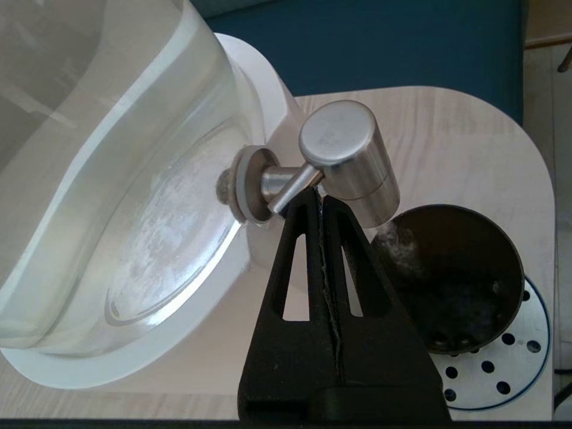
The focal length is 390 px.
From the camera, how far is the dark tapered cup near (465,279)?
Answer:
19.5 centimetres
From the camera, how far is pixel (61,355)?
Answer:
17.3 centimetres
From the camera, how far is the white frothy stream near (398,243)?
Answer:
21.1 centimetres
From the camera, how far is the round perforated drain tray near (501,369)?
Answer:
26.3 centimetres
From the camera, how far is pixel (419,241)?
Answer:
20.7 centimetres
From the camera, how far is pixel (511,316)?
Answer:
18.2 centimetres
How far from the camera would you say pixel (45,181) is?
Answer:
12.3 centimetres
